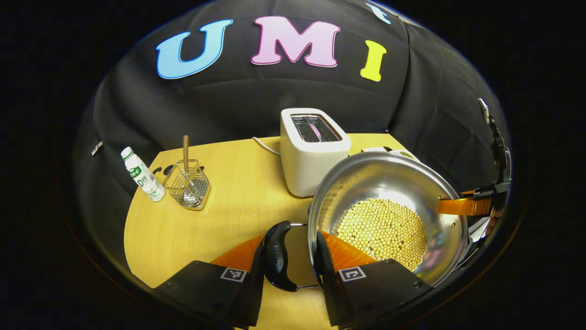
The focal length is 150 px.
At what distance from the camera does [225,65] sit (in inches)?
15.11

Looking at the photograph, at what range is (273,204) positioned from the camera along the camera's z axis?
0.346 meters

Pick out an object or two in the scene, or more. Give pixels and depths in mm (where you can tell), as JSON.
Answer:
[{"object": "small bottle", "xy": [142, 176]}, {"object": "table", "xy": [219, 215], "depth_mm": 309}, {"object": "wire holder", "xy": [187, 185]}, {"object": "pot", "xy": [389, 183], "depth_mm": 221}, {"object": "toaster", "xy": [313, 149], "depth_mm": 251}]

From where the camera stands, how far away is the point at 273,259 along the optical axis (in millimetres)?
97

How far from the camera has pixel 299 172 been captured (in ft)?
0.963

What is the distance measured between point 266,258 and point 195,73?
662mm

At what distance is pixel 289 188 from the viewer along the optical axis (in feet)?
1.187

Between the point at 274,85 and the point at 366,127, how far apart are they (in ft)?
2.042

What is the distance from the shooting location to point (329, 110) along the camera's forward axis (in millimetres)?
661

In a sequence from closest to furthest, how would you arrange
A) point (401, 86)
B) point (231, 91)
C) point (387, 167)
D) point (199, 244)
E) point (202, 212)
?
point (387, 167), point (199, 244), point (202, 212), point (231, 91), point (401, 86)

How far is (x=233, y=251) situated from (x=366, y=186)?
0.218 metres

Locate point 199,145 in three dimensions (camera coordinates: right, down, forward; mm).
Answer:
(-397, -110, 535)

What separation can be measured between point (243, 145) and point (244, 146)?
0.054ft

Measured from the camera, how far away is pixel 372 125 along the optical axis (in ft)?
2.664

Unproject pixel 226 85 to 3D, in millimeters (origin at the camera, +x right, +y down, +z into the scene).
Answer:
(-259, -366, 450)

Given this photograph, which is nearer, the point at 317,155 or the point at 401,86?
the point at 317,155

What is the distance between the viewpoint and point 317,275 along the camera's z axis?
8.3cm

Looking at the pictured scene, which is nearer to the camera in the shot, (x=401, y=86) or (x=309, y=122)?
(x=309, y=122)
